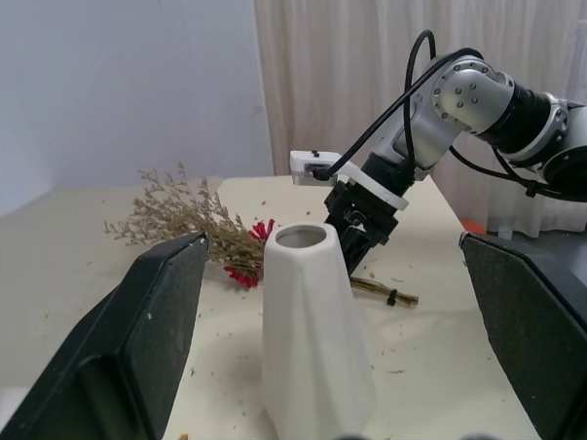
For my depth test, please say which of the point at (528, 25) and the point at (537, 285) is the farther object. point at (528, 25)
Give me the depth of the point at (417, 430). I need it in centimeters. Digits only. 25.2
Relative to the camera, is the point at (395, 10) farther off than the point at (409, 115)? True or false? true
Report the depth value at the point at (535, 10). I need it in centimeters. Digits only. 132.3
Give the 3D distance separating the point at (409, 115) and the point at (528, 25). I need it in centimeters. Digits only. 138.3
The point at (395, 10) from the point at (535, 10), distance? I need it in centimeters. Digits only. 49.1
